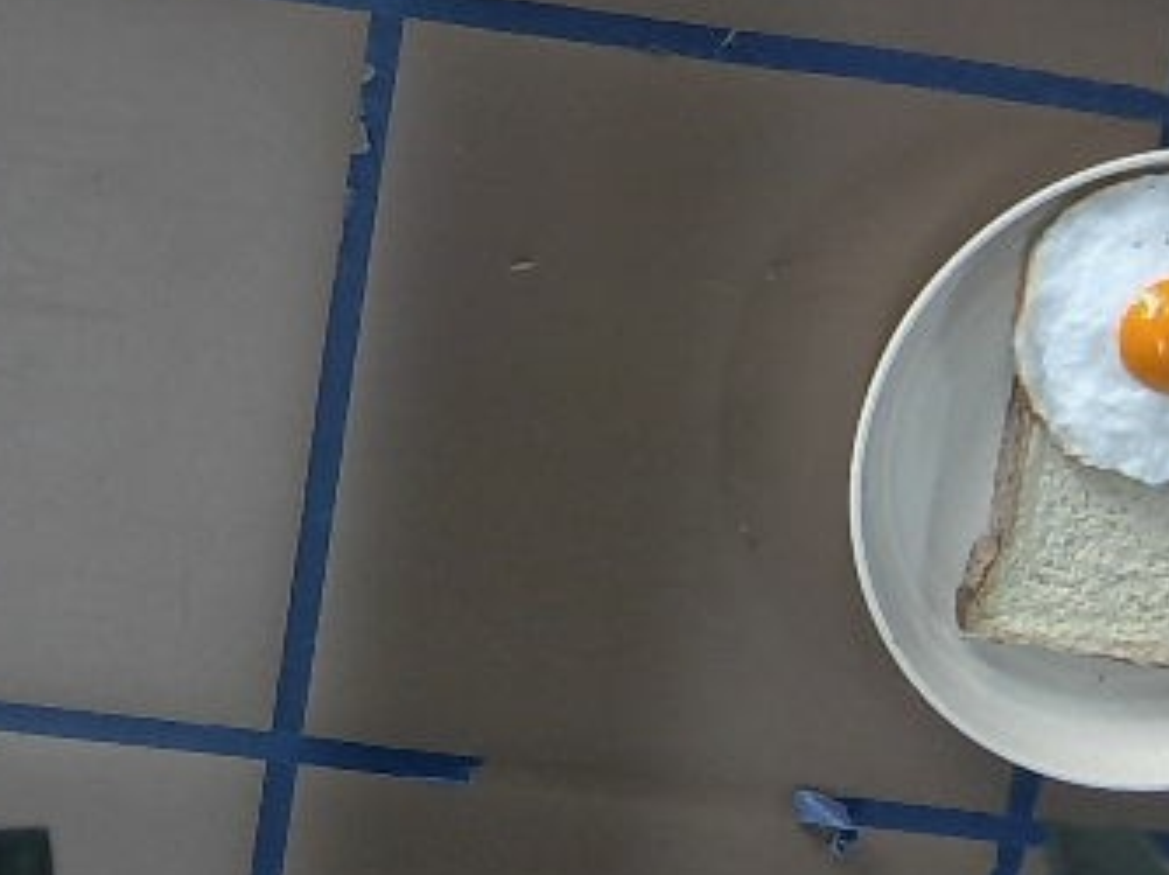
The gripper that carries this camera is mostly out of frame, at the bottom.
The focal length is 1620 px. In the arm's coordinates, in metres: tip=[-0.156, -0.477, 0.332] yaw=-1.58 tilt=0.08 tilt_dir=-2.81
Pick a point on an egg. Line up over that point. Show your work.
Egg: at (1163, 330)
Going straight down, the gripper lands at: (419, 273)
Offset right in the image: about 0.212 m
Offset up in the image: about -0.014 m
Image right, in the arm's axes = (cos(yaw), sin(yaw)) = (cos(-1.58), sin(-1.58)) = (-0.009, -1.000)
Image up, in the arm's axes = (-sin(yaw), cos(yaw)) = (1.000, -0.009)
Move = offset right * image right + offset up * image up = 0.212 * (-0.009, -1.000) + (-0.014) * (1.000, -0.009) = (-0.016, -0.212) m
Target = tip + move = (-0.156, -0.477) + (-0.016, -0.212) = (-0.172, -0.689) m
Length of the move = sqrt((-0.016)^2 + (-0.212)^2) = 0.213 m
Lined up already (within 0.02 m)? 0.213 >= 0.02, so no
